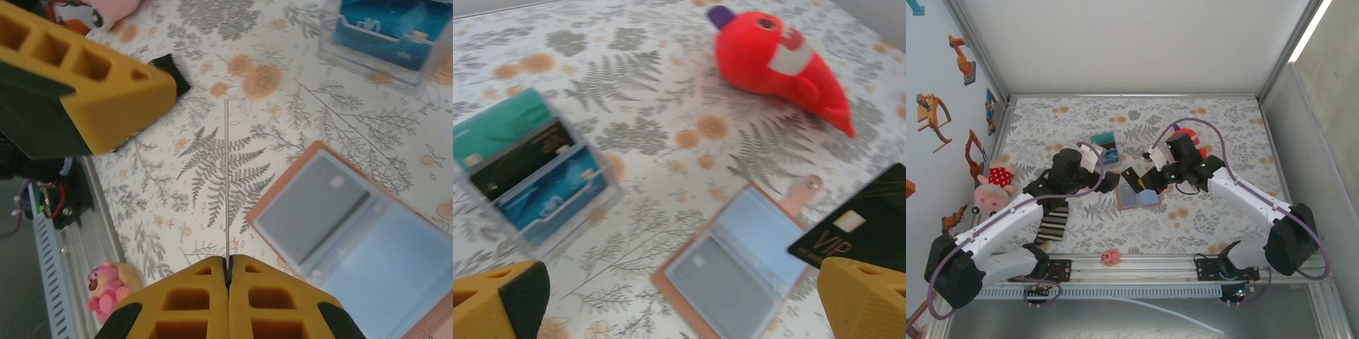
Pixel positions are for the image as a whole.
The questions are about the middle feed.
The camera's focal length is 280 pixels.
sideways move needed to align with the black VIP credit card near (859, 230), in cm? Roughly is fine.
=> right by 7 cm
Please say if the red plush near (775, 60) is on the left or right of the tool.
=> right
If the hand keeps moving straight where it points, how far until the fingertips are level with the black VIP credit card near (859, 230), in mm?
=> 23 mm
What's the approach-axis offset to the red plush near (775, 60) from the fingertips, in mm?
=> 286 mm
